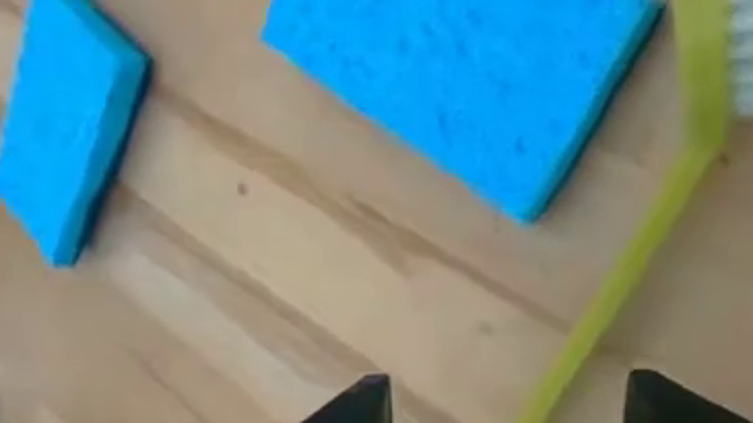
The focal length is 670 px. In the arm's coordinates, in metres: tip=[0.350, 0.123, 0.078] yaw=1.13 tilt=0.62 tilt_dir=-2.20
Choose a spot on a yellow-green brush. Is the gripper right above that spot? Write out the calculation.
Yellow-green brush: pixel (621, 302)
Where the gripper would land: (655, 292)
Gap right in the picture ≈ -0.008 m
Gap up in the picture ≈ -0.004 m
Picture right, in the arm's axes = (cos(yaw), sin(yaw)) = (cos(1.13), sin(1.13)) = (0.427, 0.904)
Picture up, in the arm's axes = (-sin(yaw), cos(yaw)) = (-0.904, 0.427)
Move = gap right · picture right + gap up · picture up = -0.008 · (0.427, 0.904) + (-0.004) · (-0.904, 0.427) = (0.000, -0.009) m
Target = tip + move = (0.350, 0.123) + (0.000, -0.009) = (0.350, 0.114) m
Distance to move = √(0.000² + (-0.009)²) = 0.009 m
Lined up (within 0.02 m)? 0.009 < 0.02, so yes
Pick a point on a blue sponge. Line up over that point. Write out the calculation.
Blue sponge: pixel (469, 54)
Where the gripper would land: (655, 292)
Gap right in the picture ≈ -0.049 m
Gap up in the picture ≈ 0.060 m
Picture right, in the arm's axes = (cos(yaw), sin(yaw)) = (cos(1.13), sin(1.13)) = (0.427, 0.904)
Picture up, in the arm's axes = (-sin(yaw), cos(yaw)) = (-0.904, 0.427)
Move = gap right · picture right + gap up · picture up = -0.049 · (0.427, 0.904) + 0.060 · (-0.904, 0.427) = (-0.075, -0.019) m
Target = tip + move = (0.350, 0.123) + (-0.075, -0.019) = (0.275, 0.104) m
Distance to move = √((-0.075)² + (-0.019)²) = 0.077 m
Lined up before the move (within 0.02 m)? 0.077 ≥ 0.02, so no
